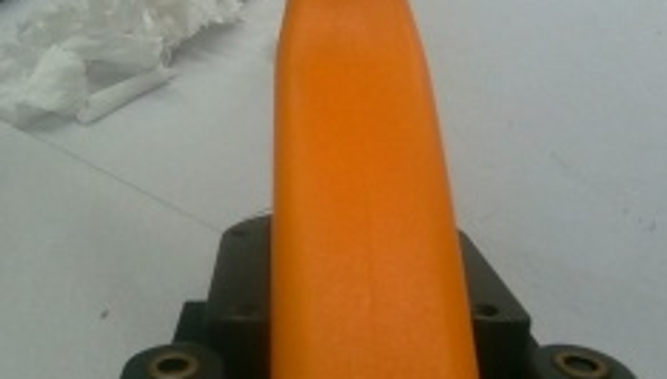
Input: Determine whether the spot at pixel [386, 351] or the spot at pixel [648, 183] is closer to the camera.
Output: the spot at pixel [386, 351]
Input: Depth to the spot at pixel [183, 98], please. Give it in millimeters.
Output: about 278 millimeters
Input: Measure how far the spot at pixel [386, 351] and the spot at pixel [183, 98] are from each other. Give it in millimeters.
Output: about 229 millimeters
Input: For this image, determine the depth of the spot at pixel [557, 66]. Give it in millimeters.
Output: about 263 millimeters
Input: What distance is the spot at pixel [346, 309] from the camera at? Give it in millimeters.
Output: about 72 millimeters
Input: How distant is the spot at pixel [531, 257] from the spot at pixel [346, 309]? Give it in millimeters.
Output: about 140 millimeters
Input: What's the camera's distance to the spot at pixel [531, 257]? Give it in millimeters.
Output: about 199 millimeters
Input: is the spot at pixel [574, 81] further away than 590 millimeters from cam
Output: no
